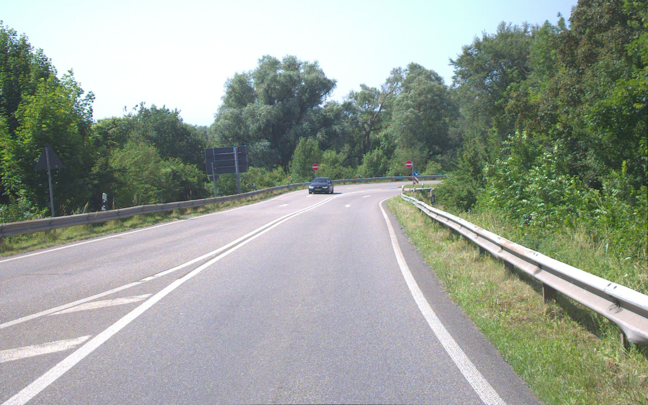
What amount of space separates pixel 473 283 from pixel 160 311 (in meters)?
4.70

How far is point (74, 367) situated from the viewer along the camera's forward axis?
9649 millimetres

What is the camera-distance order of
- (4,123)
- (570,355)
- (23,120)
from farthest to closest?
(23,120) > (4,123) > (570,355)

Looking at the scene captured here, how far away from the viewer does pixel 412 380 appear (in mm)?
9074

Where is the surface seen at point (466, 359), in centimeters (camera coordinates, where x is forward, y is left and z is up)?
(1025, -128, -142)

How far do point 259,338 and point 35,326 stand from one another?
8.63ft

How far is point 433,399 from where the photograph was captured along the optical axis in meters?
8.29

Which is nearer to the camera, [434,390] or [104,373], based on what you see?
[434,390]

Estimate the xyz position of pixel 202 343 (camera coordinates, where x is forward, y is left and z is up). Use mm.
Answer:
(11124, 1149, -1387)

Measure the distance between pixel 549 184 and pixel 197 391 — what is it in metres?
26.0

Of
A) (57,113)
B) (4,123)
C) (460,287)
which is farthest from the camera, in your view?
(4,123)

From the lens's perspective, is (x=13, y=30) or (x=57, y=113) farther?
(x=13, y=30)

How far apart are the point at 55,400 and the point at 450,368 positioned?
338 centimetres

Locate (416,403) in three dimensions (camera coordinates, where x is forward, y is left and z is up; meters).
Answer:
(8.16, -0.67, -1.44)

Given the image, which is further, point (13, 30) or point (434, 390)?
point (13, 30)

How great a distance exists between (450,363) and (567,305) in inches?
151

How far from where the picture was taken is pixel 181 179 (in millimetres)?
70257

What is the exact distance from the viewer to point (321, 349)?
10725mm

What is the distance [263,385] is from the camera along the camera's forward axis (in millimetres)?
8783

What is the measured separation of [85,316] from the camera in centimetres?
1328

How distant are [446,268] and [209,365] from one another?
10.3 metres

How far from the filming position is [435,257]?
73.5 feet

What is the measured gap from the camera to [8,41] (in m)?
55.2
